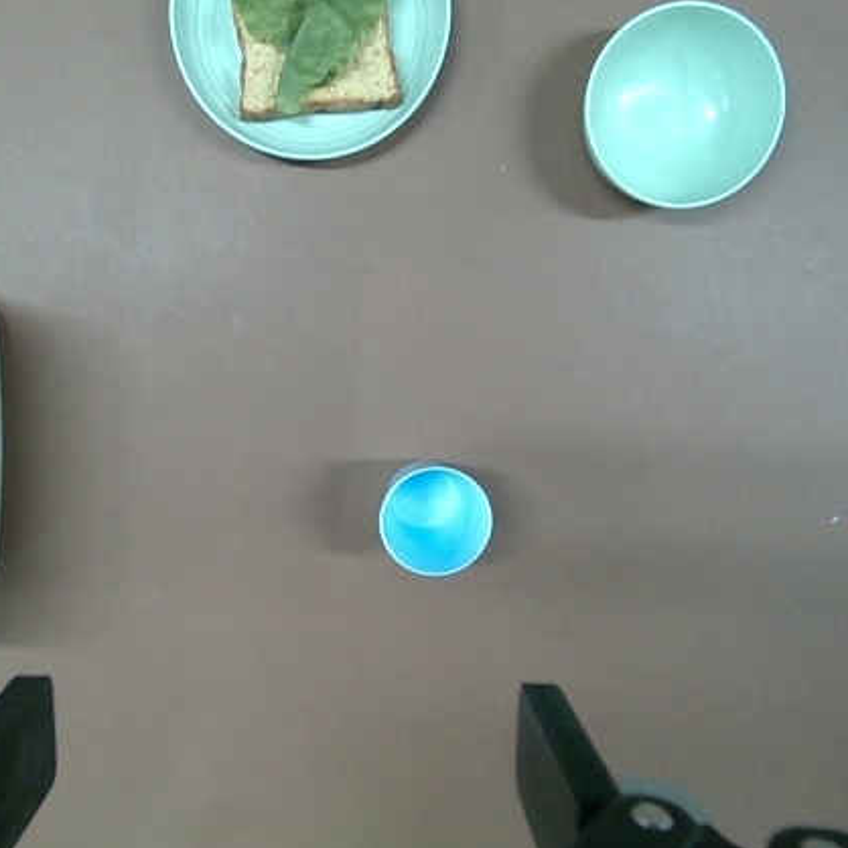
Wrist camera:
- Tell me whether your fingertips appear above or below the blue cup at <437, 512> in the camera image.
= Below
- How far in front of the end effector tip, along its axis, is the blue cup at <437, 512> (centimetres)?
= 43.9
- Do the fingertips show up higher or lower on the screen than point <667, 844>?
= Higher
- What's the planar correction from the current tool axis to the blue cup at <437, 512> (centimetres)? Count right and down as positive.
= 8.6, 4.0
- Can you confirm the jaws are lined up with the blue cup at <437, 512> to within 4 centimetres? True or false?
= False
